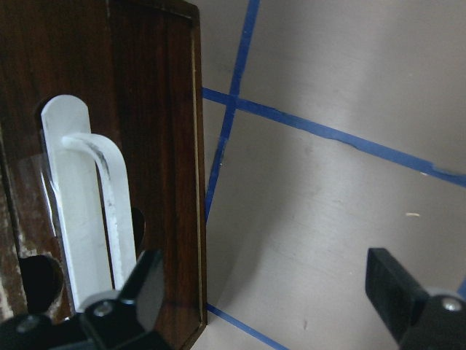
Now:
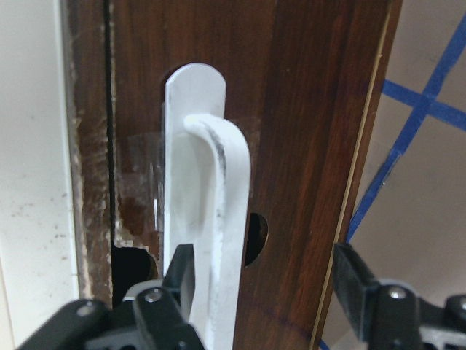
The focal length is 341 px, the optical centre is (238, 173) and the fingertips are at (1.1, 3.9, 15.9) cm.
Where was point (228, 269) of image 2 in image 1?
[125, 245]
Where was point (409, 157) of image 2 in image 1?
[232, 140]
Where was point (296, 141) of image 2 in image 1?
[150, 143]
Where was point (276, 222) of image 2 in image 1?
[149, 212]
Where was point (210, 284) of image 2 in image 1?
[113, 262]
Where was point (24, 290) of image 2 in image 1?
out of view
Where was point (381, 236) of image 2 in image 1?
[229, 204]
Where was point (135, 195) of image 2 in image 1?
[31, 210]
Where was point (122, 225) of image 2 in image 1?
[25, 237]
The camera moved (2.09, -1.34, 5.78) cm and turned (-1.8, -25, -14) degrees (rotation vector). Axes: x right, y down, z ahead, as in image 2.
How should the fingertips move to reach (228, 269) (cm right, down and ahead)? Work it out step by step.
Same point in image 1: (125, 245)
Lens distortion: small
With the camera's turn undone = (125, 245) rotated by (1.8, 25, 14) degrees = (265, 220)
Parallax in y = 220 − 269 = -49 px
Pixels from centre = 220 − 173 = 47 px
Depth = (focal length × move down − pixels from centre × move ahead) ÷ parallax = (341 × (-1.34) − 47 × 5.78) ÷ (-49) = (-456.94 − 271.66) ÷ (-49) = -728.6 ÷ (-49) = 14.9 cm
Right of the camera = (x − centre x) × depth ÷ focal length = (228 − 238) × 14.9 ÷ 341 = -0.4 cm
Down from the camera = (y − centre y) × depth ÷ focal length = (269 − 173) × 14.9 ÷ 341 = 4.2 cm
From the fingertips = (right, down, depth) − fingertips = (-0.4, 4.2, 14.9) − (1.1, 3.9, 15.9) = (-1.5, 0.3, -1.0) cm
Is that point where the fingertips would close? yes
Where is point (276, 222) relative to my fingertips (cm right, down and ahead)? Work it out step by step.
Same point in image 1: (149, 212)
Lens distortion: small
With the camera's turn undone = (149, 212) rotated by (1.8, 25, 14) degrees = (294, 196)
Parallax in y = 196 − 222 = -26 px
Pixels from centre = 196 − 173 = 23 px
Depth = (focal length × move down − pixels from centre × move ahead) ÷ parallax = (341 × (-1.34) − 23 × 5.78) ÷ (-26) = (-456.94 − 132.94) ÷ (-26) = -589.88 ÷ (-26) = 22.7 cm
Right of the camera = (x − centre x) × depth ÷ focal length = (276 − 238) × 22.7 ÷ 341 = 2.5 cm
Down from the camera = (y − centre y) × depth ÷ focal length = (222 − 173) × 22.7 ÷ 341 = 3.3 cm
From the fingertips = (right, down, depth) − fingertips = (2.5, 3.3, 22.7) − (1.1, 3.9, 15.9) = (1.4, -0.6, 6.8) cm
Is that point where the fingertips would close? no
